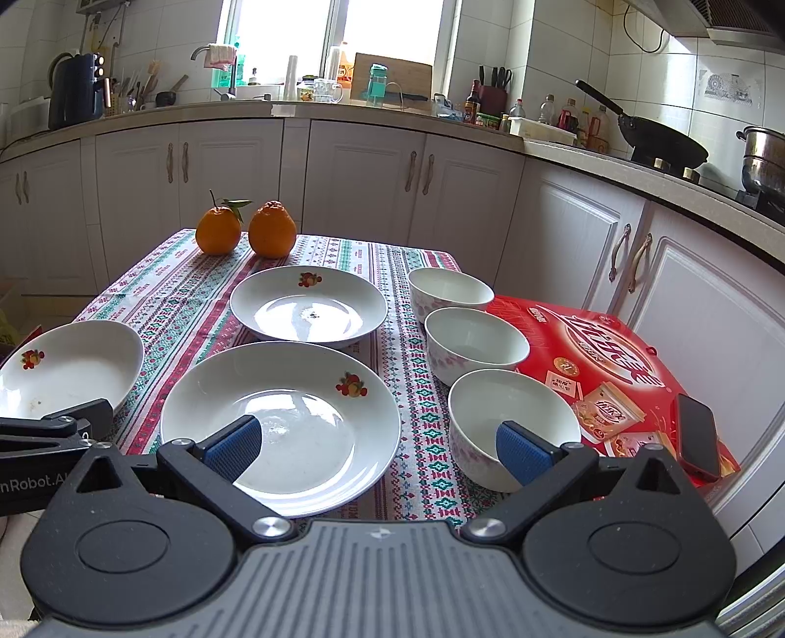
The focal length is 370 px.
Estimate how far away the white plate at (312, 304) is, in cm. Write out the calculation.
Physical size ~ 18.2 cm
Opposite edges: (232, 293), (385, 315)
Apparent size = sqrt((385 - 232)**2 + (315 - 293)**2) = 155 px
Depth = focal length * physical size / apparent size = 370 * 18.2 / 155 = 43.4 cm
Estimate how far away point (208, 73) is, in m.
1.198
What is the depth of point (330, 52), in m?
1.221
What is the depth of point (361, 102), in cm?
129.2
